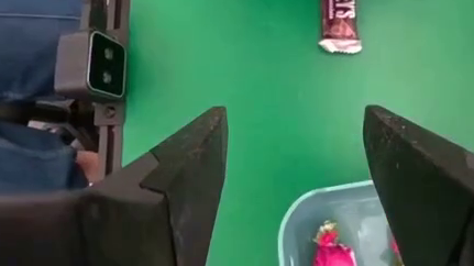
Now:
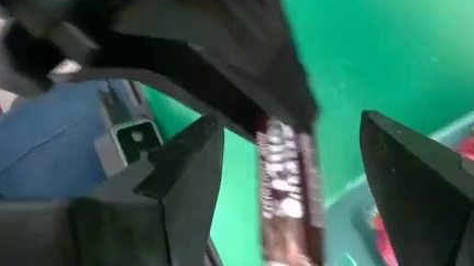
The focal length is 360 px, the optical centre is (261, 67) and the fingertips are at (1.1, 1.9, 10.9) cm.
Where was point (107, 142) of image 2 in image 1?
[75, 40]
